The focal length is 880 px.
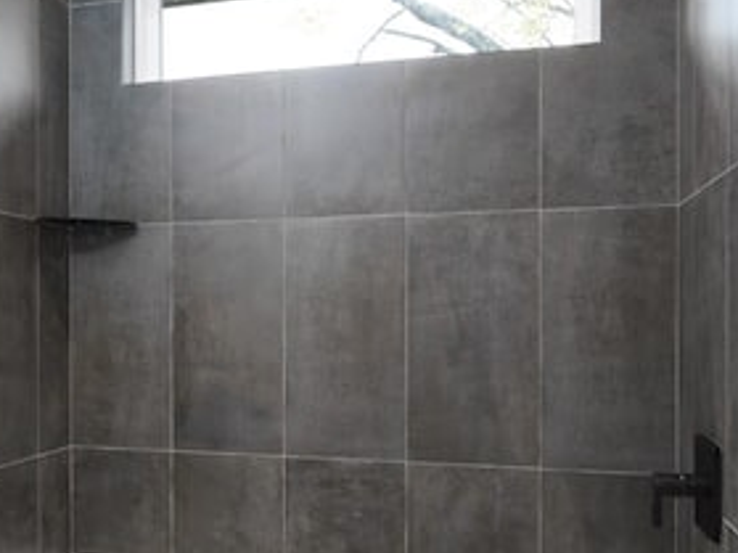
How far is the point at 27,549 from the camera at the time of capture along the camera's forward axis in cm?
221

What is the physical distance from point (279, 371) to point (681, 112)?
45.7 inches

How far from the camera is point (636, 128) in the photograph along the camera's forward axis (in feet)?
7.54

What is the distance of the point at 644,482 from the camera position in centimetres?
226

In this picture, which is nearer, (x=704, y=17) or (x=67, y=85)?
(x=704, y=17)

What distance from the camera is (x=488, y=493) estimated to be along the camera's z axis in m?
2.32

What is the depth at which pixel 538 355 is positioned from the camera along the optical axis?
231 centimetres

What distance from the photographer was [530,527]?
2294 millimetres

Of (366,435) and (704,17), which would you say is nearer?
(704,17)

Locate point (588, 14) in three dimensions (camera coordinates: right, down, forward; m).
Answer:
(0.53, -0.65, 2.41)

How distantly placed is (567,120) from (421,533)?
43.5 inches

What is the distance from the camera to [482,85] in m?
2.36

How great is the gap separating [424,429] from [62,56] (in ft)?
4.83

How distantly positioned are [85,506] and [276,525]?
1.89ft

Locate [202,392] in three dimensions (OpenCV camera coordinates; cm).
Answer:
(-47, 33, 244)

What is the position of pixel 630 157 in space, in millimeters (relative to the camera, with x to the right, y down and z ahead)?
(611, -280, 2299)

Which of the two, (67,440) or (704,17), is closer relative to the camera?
(704,17)

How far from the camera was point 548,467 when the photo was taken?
2.30 meters

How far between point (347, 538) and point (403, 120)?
1.12 m

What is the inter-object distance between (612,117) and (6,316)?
1.58 meters

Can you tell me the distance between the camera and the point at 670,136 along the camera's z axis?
2.29 metres
